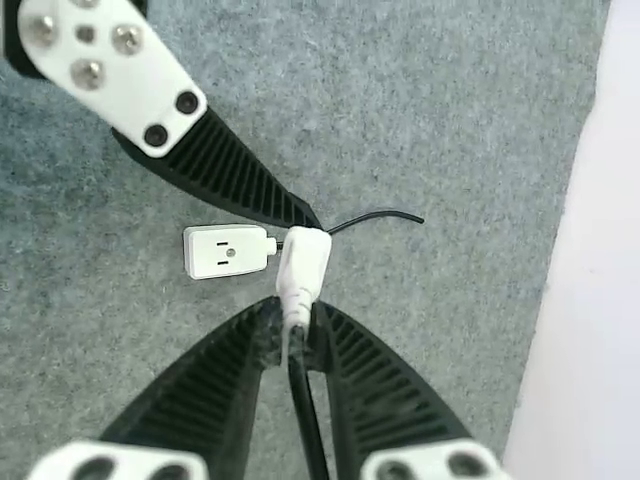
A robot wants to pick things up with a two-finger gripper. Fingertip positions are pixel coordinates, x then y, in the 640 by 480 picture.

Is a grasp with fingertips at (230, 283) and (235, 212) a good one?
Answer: No

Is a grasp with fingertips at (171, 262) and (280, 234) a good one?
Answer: Yes

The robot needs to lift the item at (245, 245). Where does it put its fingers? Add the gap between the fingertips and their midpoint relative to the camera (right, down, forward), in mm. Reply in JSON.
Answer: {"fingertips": [[164, 278], [285, 222]], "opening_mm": 85, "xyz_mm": [-66, 6, 291]}

